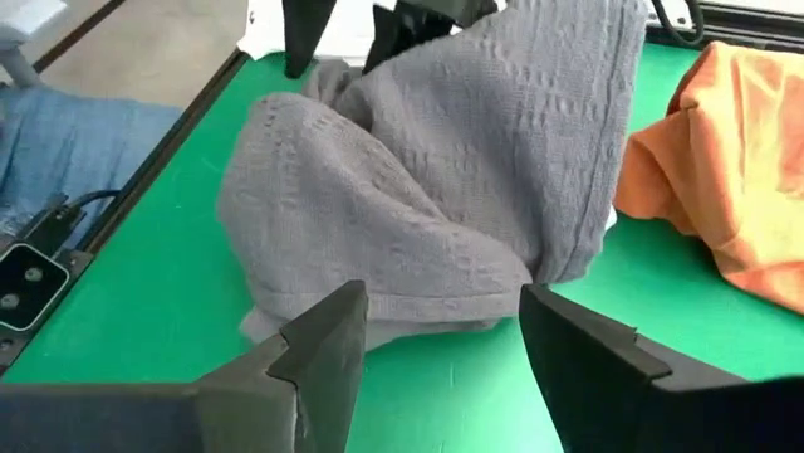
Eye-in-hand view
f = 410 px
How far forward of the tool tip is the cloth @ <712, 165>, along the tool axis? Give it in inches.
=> 5.8 inches
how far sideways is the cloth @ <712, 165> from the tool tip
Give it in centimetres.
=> right 17.5 centimetres
